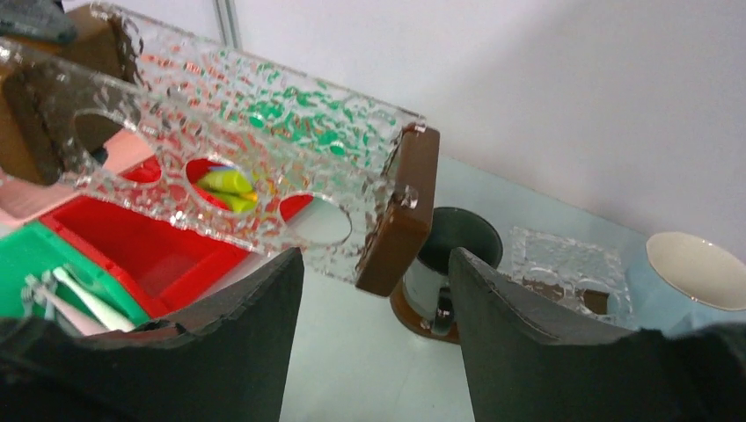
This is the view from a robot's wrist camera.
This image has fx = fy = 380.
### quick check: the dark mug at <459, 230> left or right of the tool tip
right

